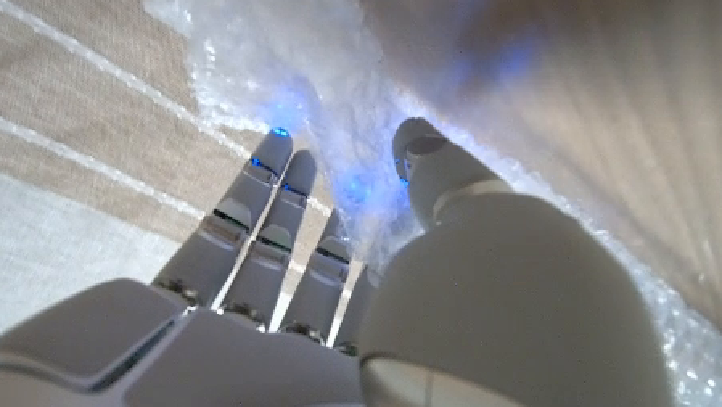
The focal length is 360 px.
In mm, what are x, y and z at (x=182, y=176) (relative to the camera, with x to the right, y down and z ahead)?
(-248, -34, 479)

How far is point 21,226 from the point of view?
399 mm

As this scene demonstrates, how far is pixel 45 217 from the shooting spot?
411mm

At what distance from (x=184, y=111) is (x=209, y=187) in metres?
0.100

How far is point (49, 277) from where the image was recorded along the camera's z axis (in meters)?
0.432

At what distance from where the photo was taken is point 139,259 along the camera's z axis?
48.5 centimetres

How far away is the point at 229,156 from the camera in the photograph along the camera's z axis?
19.71 inches

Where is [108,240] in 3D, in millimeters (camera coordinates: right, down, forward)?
(-347, 46, 456)

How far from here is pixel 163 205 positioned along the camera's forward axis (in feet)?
1.570

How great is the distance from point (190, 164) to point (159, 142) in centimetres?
4.5

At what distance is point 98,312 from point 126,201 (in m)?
0.476

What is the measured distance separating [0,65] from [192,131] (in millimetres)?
191

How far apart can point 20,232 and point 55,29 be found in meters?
0.226

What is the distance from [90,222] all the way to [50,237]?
0.048m

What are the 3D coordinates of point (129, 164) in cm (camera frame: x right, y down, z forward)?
(-29.9, -4.6, 44.1)

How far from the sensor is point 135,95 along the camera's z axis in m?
0.420

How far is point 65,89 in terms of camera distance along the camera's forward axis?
0.384 meters

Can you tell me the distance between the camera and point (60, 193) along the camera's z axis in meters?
0.411
